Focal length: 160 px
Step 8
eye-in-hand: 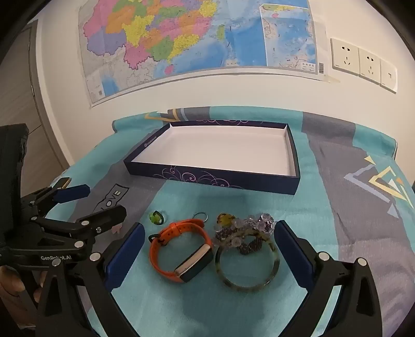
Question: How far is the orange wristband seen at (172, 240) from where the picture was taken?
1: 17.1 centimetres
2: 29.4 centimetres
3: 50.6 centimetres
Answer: 1

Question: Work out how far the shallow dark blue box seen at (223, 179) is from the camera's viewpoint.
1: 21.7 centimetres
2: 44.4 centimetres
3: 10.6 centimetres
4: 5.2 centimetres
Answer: 1

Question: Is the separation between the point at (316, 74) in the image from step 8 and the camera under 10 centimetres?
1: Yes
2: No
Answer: 2

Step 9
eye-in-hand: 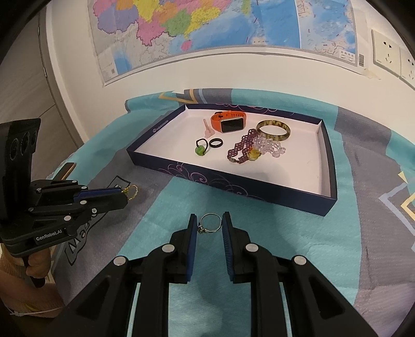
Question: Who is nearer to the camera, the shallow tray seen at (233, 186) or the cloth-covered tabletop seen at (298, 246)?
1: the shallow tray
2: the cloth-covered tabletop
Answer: 2

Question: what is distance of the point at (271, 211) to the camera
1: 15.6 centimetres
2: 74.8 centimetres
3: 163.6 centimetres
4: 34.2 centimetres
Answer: 1

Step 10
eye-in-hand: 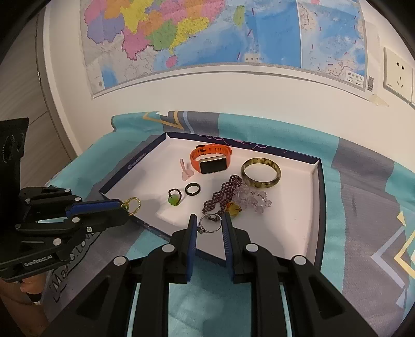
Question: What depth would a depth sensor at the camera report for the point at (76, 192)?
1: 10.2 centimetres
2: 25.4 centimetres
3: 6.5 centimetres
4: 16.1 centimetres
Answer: 2

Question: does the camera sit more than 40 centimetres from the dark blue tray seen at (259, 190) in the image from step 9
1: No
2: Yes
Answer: 1

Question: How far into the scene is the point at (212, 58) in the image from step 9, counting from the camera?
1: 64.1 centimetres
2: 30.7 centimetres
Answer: 2

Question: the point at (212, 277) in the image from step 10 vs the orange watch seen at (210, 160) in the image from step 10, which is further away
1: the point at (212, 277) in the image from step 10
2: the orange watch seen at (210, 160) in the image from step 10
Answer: 2

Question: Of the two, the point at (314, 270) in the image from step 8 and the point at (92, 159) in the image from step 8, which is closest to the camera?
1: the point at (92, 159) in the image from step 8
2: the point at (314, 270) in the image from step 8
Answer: 2

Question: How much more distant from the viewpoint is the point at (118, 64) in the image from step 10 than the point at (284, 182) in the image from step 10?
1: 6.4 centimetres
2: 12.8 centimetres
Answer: 2

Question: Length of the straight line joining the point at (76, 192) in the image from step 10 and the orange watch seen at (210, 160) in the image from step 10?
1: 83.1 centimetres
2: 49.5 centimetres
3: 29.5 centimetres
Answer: 3

